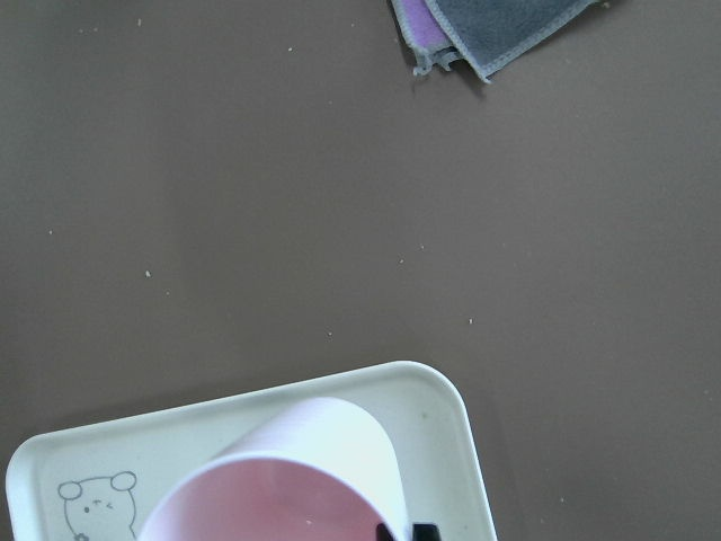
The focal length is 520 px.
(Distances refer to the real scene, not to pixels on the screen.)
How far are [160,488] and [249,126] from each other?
239 millimetres

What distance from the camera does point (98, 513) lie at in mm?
343

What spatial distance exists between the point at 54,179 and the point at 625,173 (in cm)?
36.5

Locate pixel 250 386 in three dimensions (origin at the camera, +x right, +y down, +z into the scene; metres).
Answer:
(-0.070, 0.074, 0.327)

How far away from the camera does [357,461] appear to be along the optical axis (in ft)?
0.596

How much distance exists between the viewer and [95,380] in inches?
13.70

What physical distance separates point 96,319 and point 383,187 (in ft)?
0.694

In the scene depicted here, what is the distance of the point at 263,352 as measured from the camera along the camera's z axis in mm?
326

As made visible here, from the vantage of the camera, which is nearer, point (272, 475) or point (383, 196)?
point (272, 475)

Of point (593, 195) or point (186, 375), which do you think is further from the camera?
point (186, 375)

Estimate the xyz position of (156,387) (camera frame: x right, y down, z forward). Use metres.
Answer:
(-0.134, 0.077, 0.339)

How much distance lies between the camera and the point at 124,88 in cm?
35.1

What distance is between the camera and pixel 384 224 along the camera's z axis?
315 mm

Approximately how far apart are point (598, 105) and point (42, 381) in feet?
1.298

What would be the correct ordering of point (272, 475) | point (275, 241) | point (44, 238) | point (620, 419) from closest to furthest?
point (272, 475)
point (620, 419)
point (275, 241)
point (44, 238)

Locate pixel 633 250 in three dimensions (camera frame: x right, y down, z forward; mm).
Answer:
(150, -10, 287)

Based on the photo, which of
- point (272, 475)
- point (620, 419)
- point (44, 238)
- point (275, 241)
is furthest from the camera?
point (44, 238)

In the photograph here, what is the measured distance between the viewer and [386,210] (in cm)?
31.5

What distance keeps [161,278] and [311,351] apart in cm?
11.1

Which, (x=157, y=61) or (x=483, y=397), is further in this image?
(x=157, y=61)

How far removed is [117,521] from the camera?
1.117 ft

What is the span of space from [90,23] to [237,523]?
0.340 metres

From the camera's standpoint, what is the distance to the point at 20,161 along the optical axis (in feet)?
1.196
